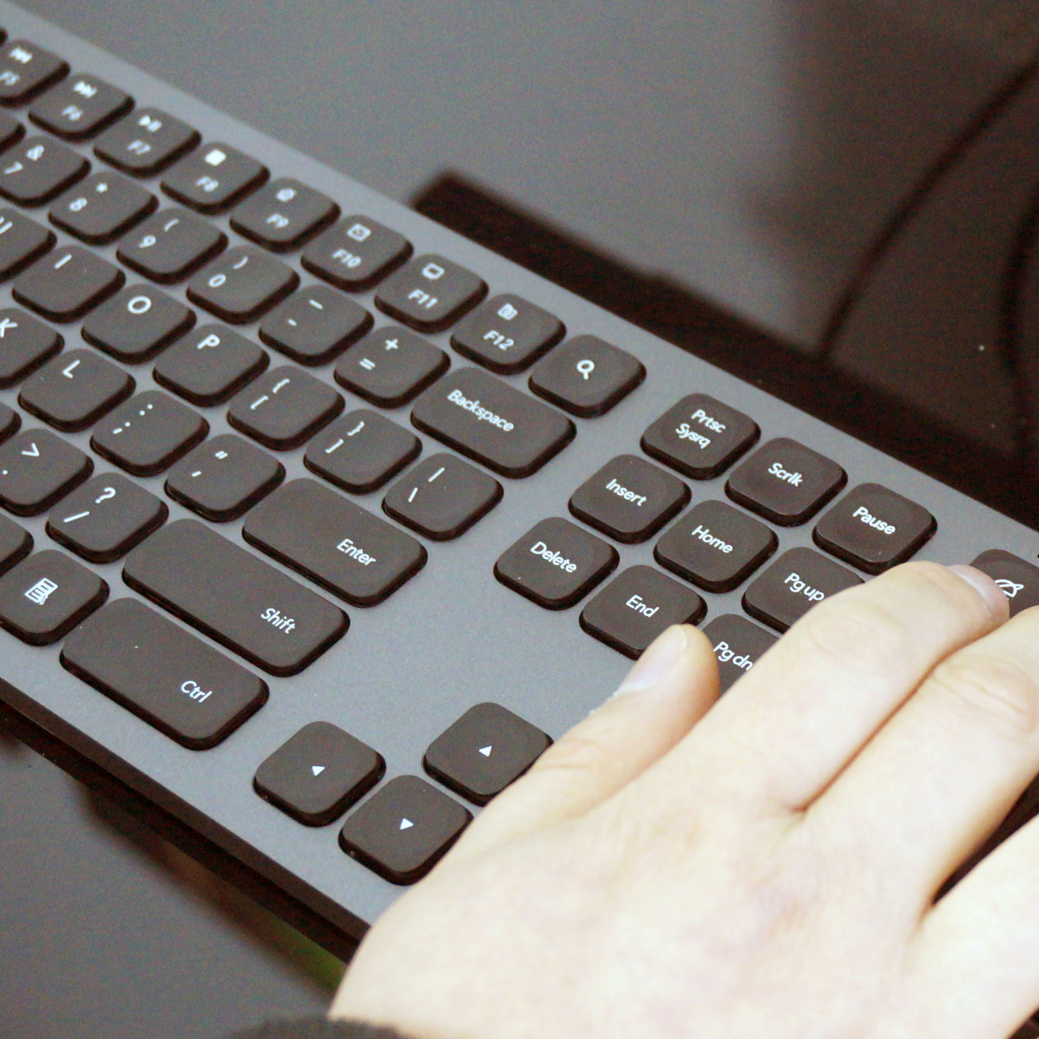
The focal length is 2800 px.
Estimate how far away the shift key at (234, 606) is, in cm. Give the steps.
Edges: (143, 542), (321, 653)
Real span ≈ 3.5 cm
Span in pixels = √((321 - 143)² + (653 - 542)²) = 210 px
Distance = focal length × real span / span in pixels = 2800 × 3.5 / 210 = 46.7 cm
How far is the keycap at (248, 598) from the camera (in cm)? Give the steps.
Edges: (143, 542), (321, 652)
Real span ≈ 3.5 cm
Span in pixels = √((321 - 143)² + (652 - 542)²) = 209 px
Distance = focal length × real span / span in pixels = 2800 × 3.5 / 209 = 46.9 cm
